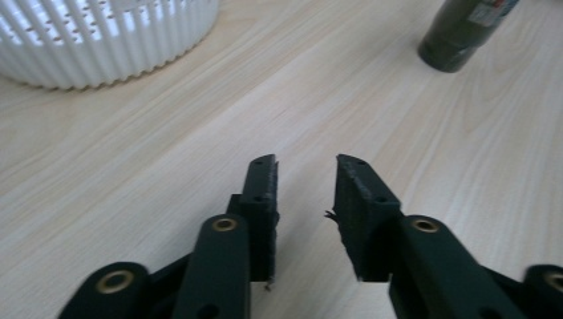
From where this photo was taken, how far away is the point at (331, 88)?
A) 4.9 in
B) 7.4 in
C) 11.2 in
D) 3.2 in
B) 7.4 in
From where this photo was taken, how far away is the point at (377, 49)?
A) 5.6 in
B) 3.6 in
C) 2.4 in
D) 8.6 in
D) 8.6 in
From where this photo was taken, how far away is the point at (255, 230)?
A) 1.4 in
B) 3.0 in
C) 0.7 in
B) 3.0 in
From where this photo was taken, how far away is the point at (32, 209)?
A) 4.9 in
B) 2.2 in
A) 4.9 in
